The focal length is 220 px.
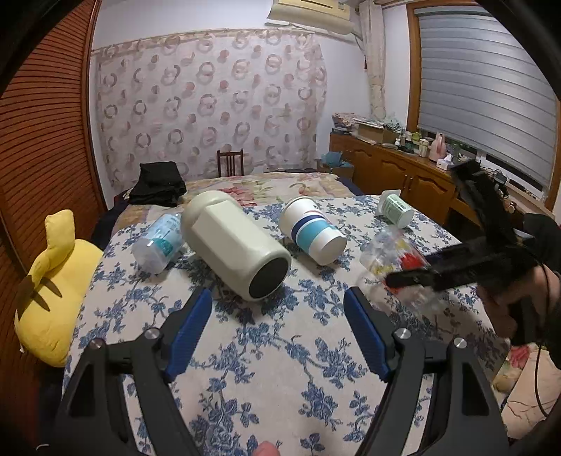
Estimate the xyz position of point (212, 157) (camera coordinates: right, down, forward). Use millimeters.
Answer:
(-619, -707, 1864)

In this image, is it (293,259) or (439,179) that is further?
(439,179)

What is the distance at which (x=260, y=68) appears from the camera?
1545 mm

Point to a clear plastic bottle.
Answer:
[159, 243]

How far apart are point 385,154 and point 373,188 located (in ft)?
1.034

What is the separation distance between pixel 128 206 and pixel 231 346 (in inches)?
42.12

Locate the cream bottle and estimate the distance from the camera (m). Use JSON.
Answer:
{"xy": [235, 245], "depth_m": 0.206}

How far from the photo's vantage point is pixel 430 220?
0.410m

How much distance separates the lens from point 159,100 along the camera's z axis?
1.408m

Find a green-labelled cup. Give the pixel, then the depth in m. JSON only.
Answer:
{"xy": [396, 206], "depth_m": 0.363}

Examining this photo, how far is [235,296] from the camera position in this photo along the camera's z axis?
0.769ft

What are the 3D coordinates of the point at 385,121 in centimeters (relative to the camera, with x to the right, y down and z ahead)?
(101.6, -106.2, 167.3)

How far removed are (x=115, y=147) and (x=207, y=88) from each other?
3.307 feet

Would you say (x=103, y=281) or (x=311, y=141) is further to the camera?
(x=311, y=141)

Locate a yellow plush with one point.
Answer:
(52, 287)

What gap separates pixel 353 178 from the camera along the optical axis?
1.910 meters

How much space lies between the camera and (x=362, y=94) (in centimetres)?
192.9

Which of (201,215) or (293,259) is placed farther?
(293,259)

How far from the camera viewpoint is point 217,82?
59.50 inches

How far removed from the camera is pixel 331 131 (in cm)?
208.8

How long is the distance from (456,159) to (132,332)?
70.15 inches
